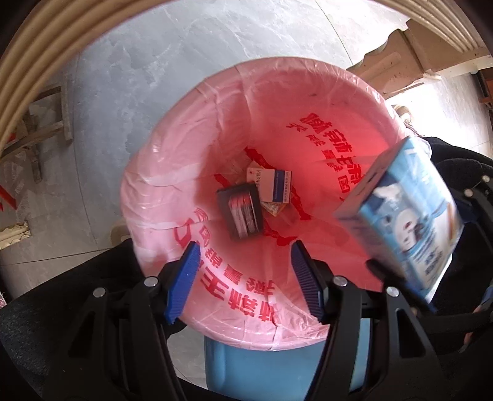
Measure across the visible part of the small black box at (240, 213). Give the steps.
Real span ≈ 9.2 cm
Edge pixels: (234, 184), (246, 238)
Span in the image = √((246 - 234)² + (238 - 184)²) = 55 px
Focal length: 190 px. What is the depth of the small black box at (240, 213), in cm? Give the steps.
Depth = focal length · real span / span in the image = 190 · 9.2 / 55 = 31.8 cm
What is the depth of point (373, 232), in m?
0.077
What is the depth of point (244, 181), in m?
0.377
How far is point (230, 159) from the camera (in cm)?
34.5
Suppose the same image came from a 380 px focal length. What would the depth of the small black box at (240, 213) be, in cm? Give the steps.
Depth = focal length · real span / span in the image = 380 · 9.2 / 55 = 63.6 cm
